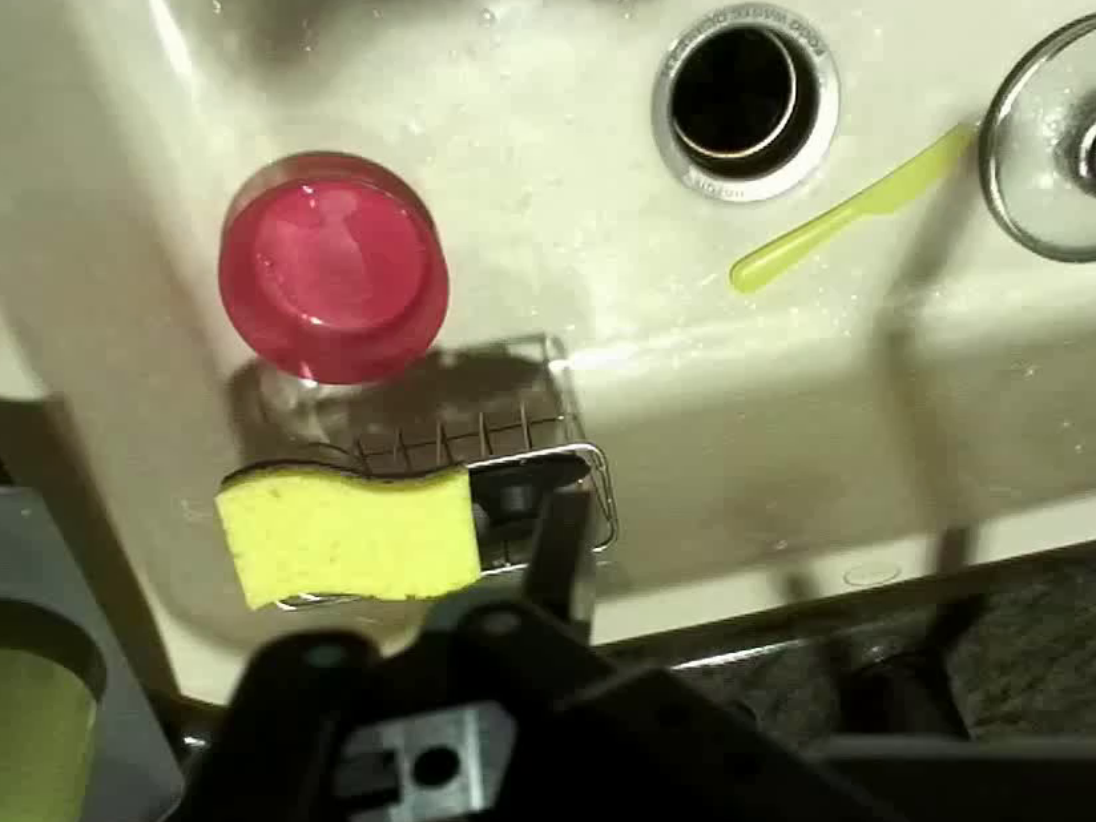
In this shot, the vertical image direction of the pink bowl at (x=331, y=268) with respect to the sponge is up.
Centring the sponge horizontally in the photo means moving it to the right.
